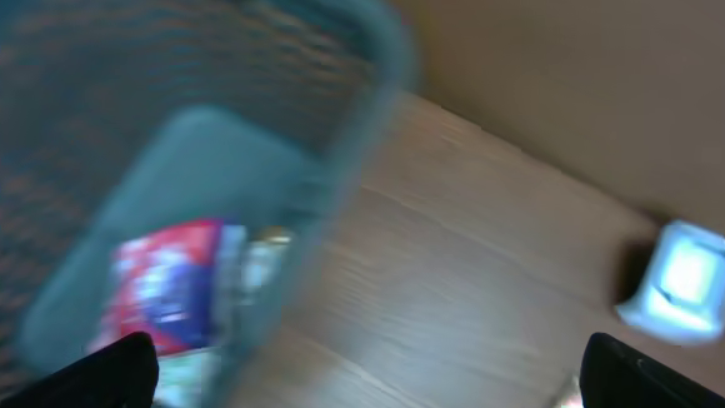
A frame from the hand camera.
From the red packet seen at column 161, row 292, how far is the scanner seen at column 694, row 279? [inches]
23.3 inches

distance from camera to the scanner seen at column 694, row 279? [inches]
18.8 inches

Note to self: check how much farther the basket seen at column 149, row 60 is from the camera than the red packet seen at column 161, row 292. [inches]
2.4 inches

